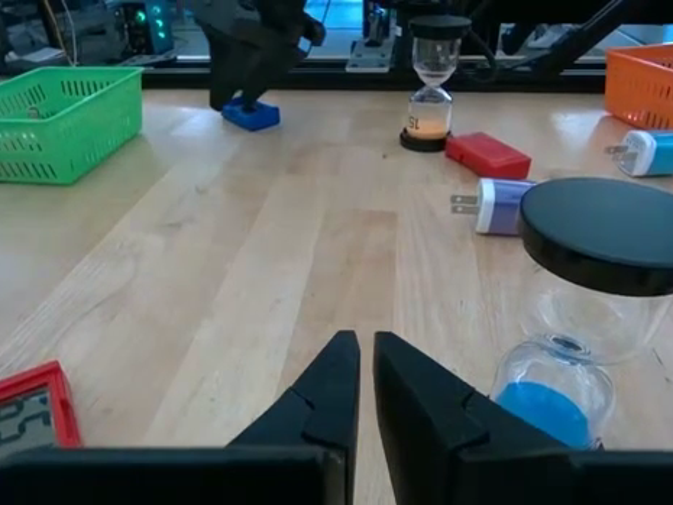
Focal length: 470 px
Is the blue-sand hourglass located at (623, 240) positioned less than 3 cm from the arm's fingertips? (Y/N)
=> N.
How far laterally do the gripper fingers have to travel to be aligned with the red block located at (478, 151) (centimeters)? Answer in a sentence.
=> That's 11.0 cm right.
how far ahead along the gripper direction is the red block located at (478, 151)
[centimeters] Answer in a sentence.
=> I'd say 26.7 cm.
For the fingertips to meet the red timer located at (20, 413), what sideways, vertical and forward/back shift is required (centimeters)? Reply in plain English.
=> 12.6 cm left, 6.0 cm down and 5.3 cm forward from the fingertips.
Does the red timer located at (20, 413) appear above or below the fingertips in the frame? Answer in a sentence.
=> The red timer located at (20, 413) appears below the fingertips in the frame.
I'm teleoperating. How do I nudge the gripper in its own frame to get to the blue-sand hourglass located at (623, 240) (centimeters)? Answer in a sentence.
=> The fingertips will meet the blue-sand hourglass located at (623, 240) after a gripper-frame move of 6.0 cm right, 2.4 cm up and 0.7 cm forward.
